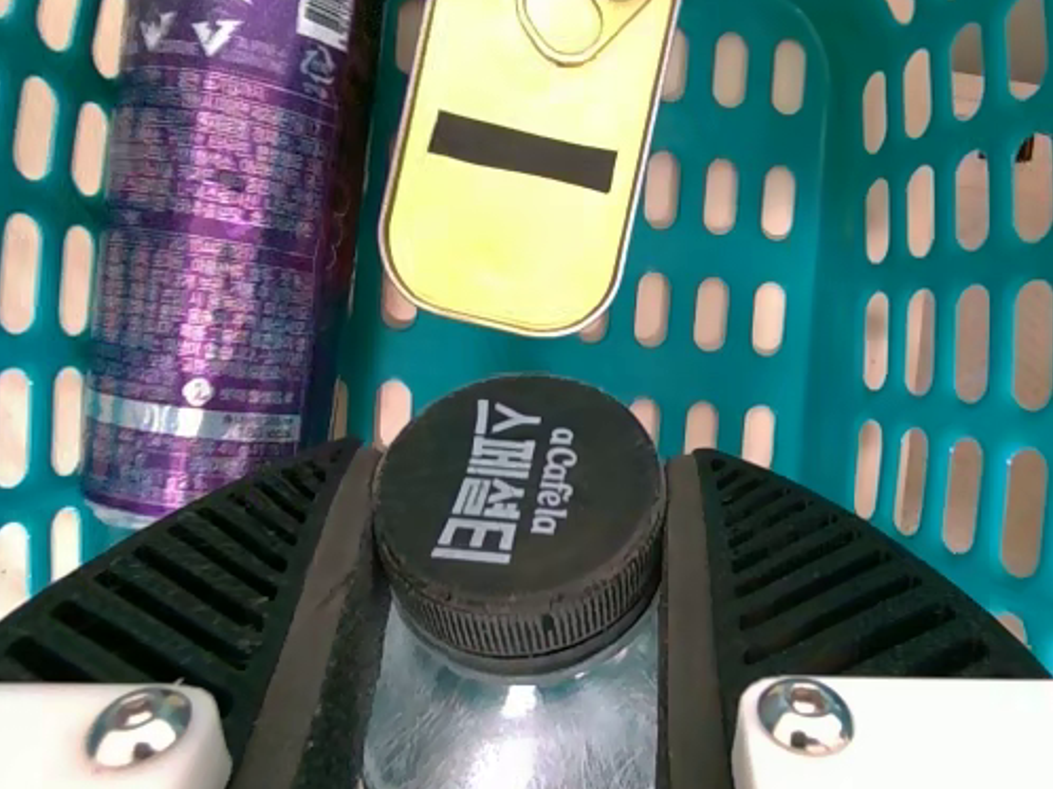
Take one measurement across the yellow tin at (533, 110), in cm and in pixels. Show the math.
Real span ≈ 5.3 cm
Endpoints: (409, 84), (649, 135)
Apparent span = √((649 − 409)² + (135 − 84)²) = 245 px
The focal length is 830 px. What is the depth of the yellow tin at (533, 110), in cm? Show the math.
Distance = focal length × real span / apparent span = 830 × 5.3 / 245 = 18.0 cm
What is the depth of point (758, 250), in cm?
24.0
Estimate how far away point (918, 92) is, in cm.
20.1
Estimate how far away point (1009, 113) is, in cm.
17.1
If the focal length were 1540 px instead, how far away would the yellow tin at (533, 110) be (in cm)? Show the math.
Distance = focal length × real span / apparent span = 1540 × 5.3 / 245 = 33.3 cm
